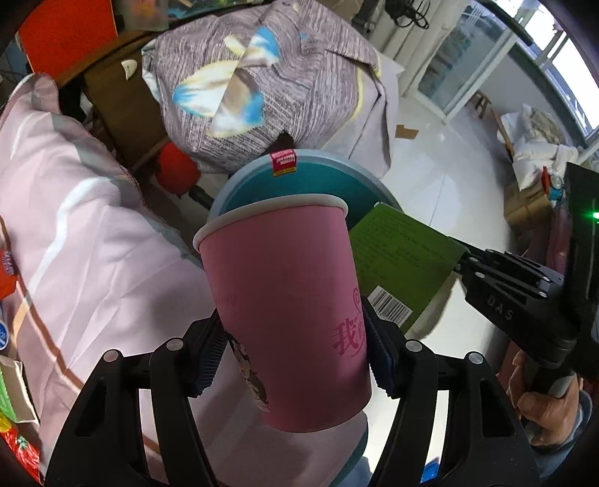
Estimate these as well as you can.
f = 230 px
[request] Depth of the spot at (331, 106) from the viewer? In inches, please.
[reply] around 10.5 inches
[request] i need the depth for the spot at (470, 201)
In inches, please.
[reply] around 37.3 inches
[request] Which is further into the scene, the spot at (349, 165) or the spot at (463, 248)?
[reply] the spot at (349, 165)
